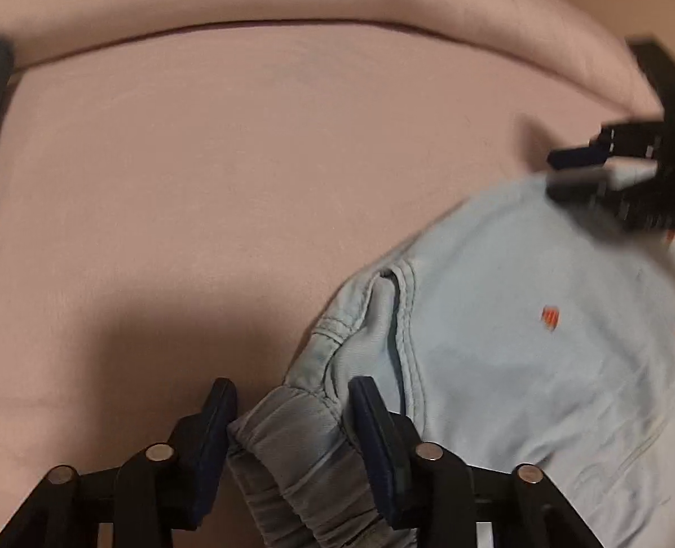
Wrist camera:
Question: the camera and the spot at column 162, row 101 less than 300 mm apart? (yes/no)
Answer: yes

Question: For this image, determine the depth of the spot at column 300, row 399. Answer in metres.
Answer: 0.105 m

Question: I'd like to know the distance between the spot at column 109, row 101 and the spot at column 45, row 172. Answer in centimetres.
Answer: 5.7 cm

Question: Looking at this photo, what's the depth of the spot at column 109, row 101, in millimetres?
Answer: 154 mm

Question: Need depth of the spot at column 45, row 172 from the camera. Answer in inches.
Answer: 5.1 in

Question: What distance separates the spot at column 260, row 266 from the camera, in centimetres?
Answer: 13.6 cm

